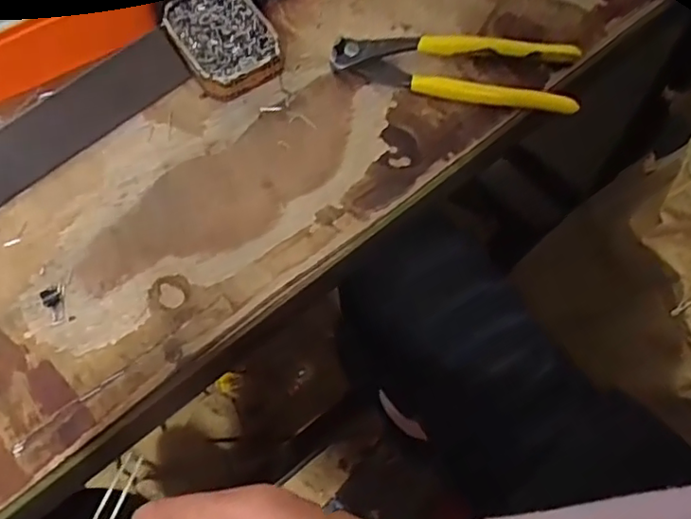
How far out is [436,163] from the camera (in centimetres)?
39.8

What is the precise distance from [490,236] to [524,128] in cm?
23.8

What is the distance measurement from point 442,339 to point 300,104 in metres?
0.19

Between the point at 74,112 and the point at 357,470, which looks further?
the point at 357,470

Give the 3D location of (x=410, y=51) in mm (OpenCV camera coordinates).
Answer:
(45, -143, 427)

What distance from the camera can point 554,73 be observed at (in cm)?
42.6

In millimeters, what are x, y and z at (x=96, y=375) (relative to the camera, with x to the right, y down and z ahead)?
(-140, 65, 348)

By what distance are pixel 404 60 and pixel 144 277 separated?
22.8 centimetres

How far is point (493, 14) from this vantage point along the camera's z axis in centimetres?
44.4

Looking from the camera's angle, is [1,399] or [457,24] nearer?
[1,399]

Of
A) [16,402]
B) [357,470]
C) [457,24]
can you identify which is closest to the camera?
[16,402]

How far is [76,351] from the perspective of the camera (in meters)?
0.35

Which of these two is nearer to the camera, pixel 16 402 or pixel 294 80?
pixel 16 402

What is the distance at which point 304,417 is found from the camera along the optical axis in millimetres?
1072

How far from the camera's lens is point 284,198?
0.39 meters

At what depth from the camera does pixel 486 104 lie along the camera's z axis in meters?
0.41

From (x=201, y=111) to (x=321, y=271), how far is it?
0.14 metres

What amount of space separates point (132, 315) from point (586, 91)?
0.69m

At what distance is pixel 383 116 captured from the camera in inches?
16.36

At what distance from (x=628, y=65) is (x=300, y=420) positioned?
0.74 m

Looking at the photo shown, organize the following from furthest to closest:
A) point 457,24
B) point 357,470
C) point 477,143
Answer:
point 357,470, point 457,24, point 477,143

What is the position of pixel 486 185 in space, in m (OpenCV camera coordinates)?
(0.253, -0.134, 1.116)

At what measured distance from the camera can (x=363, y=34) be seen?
1.453ft
